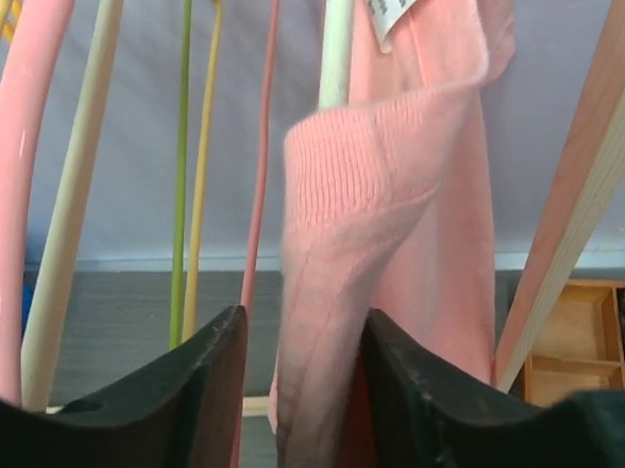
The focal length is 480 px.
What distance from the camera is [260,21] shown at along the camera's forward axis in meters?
0.37

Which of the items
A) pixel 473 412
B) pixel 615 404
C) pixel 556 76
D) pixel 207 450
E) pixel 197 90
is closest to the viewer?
pixel 615 404

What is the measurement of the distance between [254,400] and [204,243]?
0.23 meters

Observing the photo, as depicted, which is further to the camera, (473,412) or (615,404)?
(473,412)

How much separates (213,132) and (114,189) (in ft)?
0.57

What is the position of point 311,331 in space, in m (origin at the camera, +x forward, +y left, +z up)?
(0.109, 0.000, -0.022)

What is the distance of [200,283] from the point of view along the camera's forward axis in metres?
0.68

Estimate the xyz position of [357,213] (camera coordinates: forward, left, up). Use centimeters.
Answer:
(10.5, -1.0, 0.4)

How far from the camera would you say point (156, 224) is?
63.9cm

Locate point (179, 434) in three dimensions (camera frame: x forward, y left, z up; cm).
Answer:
(7.8, 2.2, -3.3)

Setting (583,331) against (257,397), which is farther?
(257,397)

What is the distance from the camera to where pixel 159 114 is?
463mm

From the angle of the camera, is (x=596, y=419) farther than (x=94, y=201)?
No

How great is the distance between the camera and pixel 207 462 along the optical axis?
98 millimetres

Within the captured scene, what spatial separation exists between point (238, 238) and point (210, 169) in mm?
139

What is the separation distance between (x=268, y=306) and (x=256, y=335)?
0.134 ft

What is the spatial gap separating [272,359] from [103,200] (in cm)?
29.0

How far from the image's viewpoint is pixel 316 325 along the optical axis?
0.358ft

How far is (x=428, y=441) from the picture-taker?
72 mm

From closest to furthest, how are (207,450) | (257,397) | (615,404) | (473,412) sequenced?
1. (615,404)
2. (473,412)
3. (207,450)
4. (257,397)

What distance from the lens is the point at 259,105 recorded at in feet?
1.46

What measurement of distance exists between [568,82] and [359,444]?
0.36m

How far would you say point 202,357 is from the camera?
101mm
